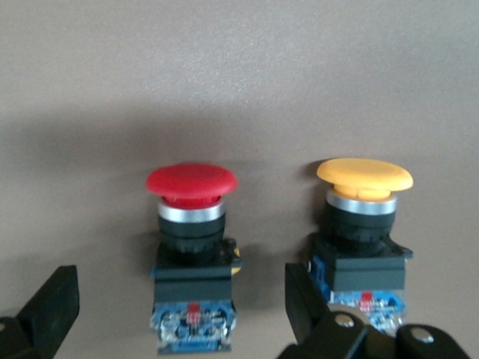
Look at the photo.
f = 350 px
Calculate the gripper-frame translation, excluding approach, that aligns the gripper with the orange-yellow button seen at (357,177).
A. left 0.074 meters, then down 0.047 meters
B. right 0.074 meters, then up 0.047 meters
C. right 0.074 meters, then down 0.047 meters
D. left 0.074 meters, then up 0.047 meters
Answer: B
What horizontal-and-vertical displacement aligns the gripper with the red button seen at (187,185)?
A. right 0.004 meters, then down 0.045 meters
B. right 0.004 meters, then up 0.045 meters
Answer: B
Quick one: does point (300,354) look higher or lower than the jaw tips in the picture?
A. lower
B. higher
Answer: A
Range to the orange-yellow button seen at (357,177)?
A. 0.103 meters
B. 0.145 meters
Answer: B
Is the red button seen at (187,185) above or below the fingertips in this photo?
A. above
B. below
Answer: A
